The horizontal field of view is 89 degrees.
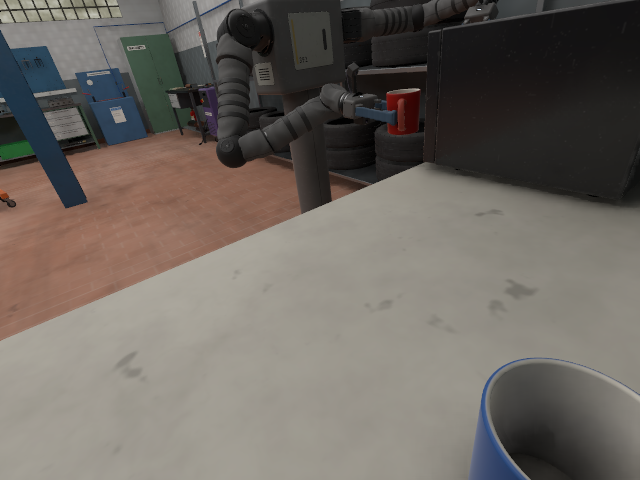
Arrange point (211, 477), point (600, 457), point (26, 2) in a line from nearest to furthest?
point (600, 457)
point (211, 477)
point (26, 2)

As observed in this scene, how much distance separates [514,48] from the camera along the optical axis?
1.690 ft

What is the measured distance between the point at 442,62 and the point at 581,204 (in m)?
0.350

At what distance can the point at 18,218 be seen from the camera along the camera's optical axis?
348.8 cm

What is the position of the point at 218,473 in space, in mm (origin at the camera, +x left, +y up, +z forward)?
(74, -171, 237)

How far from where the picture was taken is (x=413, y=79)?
2.808 metres

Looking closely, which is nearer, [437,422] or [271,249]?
[437,422]

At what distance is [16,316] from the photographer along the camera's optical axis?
193.9 centimetres

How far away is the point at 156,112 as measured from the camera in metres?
7.248

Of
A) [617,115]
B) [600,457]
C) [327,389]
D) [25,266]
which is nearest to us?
[600,457]

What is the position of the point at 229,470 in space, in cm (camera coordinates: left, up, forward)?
(6.6, -16.9, 23.8)

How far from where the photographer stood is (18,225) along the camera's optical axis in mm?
3299

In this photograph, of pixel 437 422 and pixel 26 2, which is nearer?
pixel 437 422

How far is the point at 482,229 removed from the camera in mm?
485

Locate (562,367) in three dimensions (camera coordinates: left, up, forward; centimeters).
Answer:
(-13.1, -6.9, 17.5)

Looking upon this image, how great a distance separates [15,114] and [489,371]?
436.8 cm

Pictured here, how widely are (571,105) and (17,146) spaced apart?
27.147 feet

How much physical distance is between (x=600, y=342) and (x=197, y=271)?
47.6cm

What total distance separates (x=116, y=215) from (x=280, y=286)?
3423mm

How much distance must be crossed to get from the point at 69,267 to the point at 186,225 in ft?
2.856

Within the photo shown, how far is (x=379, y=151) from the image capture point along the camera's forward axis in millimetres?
2538

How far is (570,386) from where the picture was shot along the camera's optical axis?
0.179 m

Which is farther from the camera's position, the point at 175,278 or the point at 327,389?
the point at 175,278
